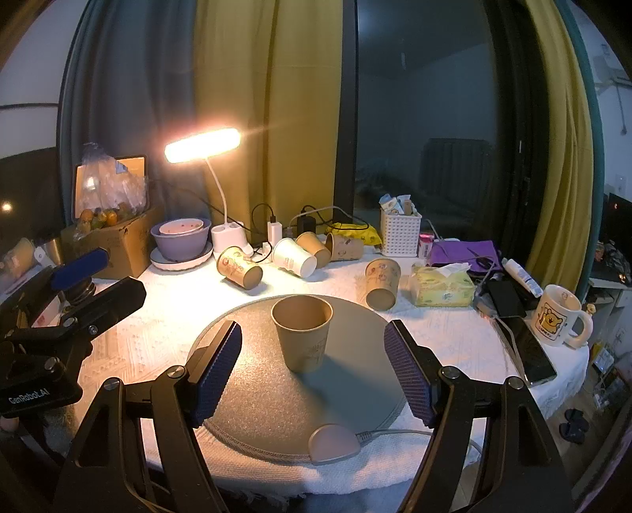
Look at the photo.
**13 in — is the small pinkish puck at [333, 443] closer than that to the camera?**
Yep.

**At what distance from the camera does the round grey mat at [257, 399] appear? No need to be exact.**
Relative to the camera, the round grey mat at [257, 399] sits at a depth of 10 in.

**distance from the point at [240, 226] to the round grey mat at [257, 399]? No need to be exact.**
The point at [240, 226] and the round grey mat at [257, 399] sit about 18 in from each other.

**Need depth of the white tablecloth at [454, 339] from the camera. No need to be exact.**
The white tablecloth at [454, 339] has a depth from the camera of 13 in.

